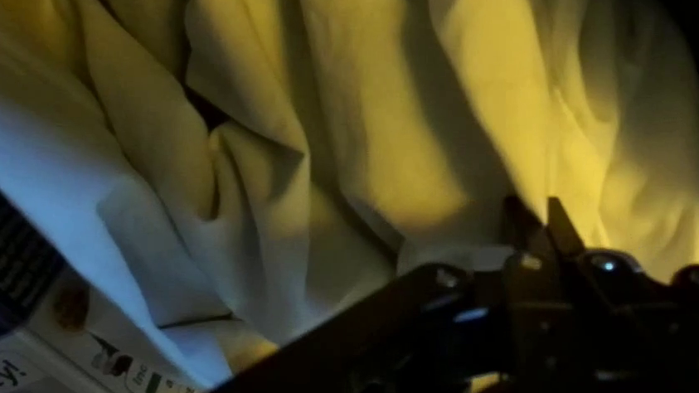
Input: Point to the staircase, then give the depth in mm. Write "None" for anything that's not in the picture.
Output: None
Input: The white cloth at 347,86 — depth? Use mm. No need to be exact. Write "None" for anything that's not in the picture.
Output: 170 millimeters
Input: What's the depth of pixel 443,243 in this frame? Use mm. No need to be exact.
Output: 167 millimeters
